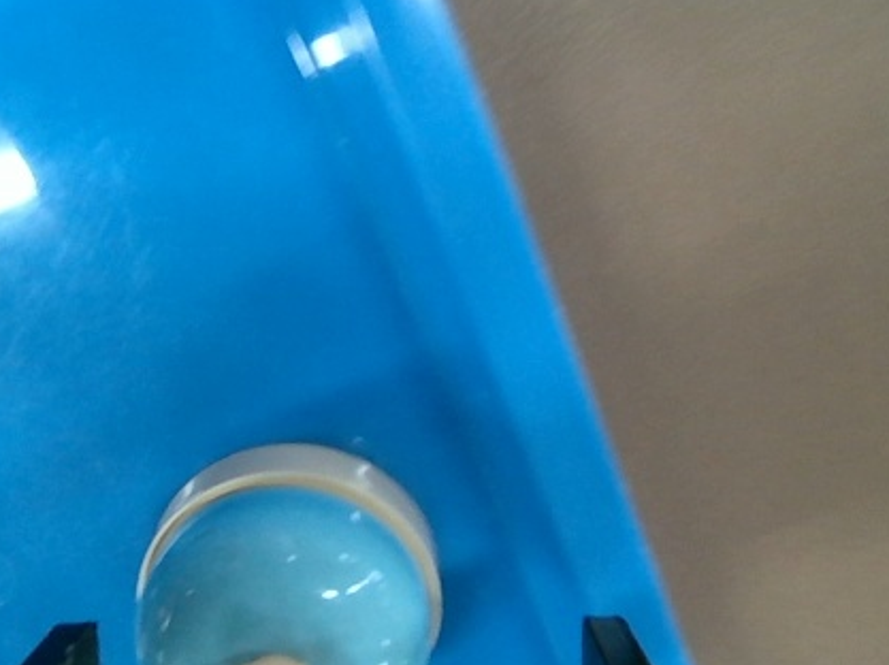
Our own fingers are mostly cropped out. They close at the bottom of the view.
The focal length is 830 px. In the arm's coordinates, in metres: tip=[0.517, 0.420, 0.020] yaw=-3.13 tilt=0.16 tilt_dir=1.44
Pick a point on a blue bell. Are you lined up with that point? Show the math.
Blue bell: pixel (288, 599)
Going straight down, the gripper lands at: (340, 636)
Gap right in the image ≈ -0.008 m
Gap up in the image ≈ 0.019 m
Image right, in the arm's axes = (cos(yaw), sin(yaw)) = (cos(-3.13), sin(-3.13)) = (-1.000, -0.012)
Image up, in the arm's axes = (-sin(yaw), cos(yaw)) = (0.012, -1.000)
Move = gap right × image right + gap up × image up = -0.008 × (-1.000, -0.012) + 0.019 × (0.012, -1.000) = (0.008, -0.019) m
Goal = tip + move = (0.517, 0.420) + (0.008, -0.019) = (0.525, 0.401) m
Distance to move = √(0.008² + (-0.019)²) = 0.021 m
Lined up (within 0.02 m)? 0.021 ≥ 0.02, so no
